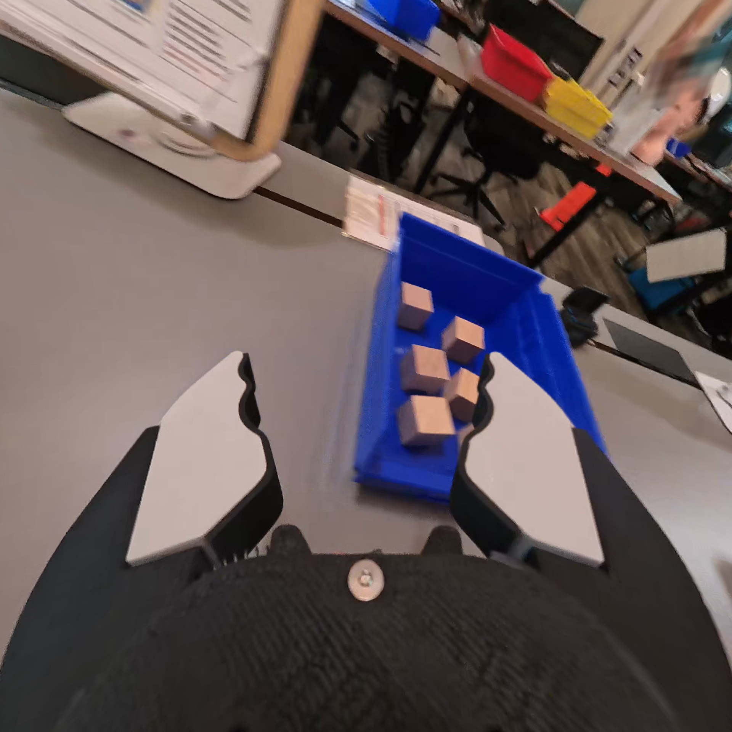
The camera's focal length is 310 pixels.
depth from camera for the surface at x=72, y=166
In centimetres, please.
34.7cm or so.
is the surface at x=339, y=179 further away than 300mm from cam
Yes.
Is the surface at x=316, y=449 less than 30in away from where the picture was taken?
Yes.
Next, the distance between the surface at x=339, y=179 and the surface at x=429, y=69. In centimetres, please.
It's about 111.3cm.
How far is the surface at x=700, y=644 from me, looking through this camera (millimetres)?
Roughly 46mm.
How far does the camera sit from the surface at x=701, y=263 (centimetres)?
The camera is 229.6cm from the surface at x=701, y=263.
